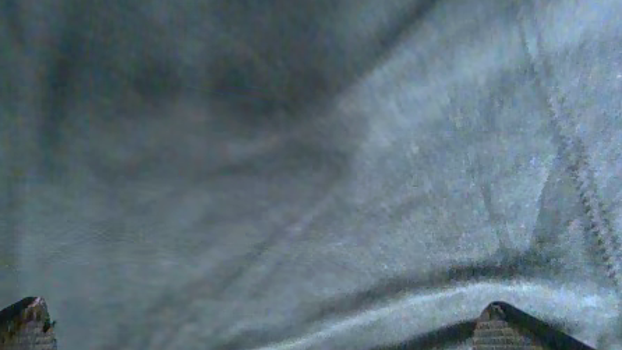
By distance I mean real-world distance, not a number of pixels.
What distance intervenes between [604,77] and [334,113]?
0.066 m

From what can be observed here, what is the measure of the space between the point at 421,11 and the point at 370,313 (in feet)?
0.337

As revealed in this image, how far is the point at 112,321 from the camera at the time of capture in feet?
0.617

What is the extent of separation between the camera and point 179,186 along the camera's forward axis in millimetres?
148

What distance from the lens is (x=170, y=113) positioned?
135 millimetres

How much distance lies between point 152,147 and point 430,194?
0.285 feet

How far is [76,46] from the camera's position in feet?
0.417

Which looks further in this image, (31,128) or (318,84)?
(31,128)

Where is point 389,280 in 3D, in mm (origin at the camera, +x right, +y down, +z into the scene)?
(26, 35, 156)

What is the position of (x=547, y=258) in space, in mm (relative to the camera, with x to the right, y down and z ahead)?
(70, 25, 143)

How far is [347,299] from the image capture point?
0.532 ft

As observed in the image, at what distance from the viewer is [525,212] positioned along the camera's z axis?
0.136 meters

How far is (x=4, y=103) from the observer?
5.54 inches

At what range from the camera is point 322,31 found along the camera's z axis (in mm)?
117

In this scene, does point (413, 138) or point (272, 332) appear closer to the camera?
point (413, 138)

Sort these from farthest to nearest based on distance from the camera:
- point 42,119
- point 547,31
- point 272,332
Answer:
point 272,332
point 42,119
point 547,31

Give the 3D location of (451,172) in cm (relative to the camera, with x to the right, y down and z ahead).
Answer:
(3.9, -0.1, 13.3)

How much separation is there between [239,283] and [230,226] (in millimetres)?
26

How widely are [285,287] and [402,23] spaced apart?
0.098 metres

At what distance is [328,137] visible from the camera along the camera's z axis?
0.132 meters

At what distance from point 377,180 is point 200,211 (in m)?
0.060

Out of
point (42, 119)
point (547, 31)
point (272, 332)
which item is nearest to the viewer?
point (547, 31)

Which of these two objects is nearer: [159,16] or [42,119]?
[159,16]
